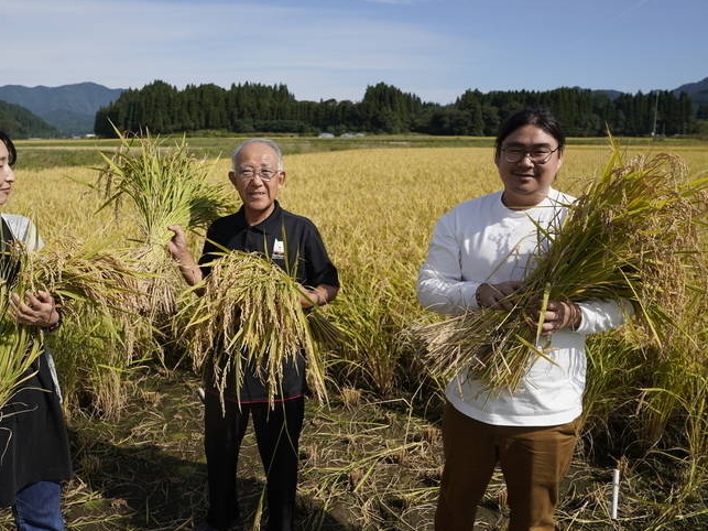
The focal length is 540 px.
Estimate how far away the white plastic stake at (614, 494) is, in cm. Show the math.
Edge pixels: (616, 468), (613, 519)
Real size ≈ 23.2 cm
Size in pixels = sqrt((616 - 613)^2 + (519 - 468)^2) = 51 px
Distance from the camera = focal length * real size / size in pixels = 540 * 23.2 / 51 = 245.6 cm
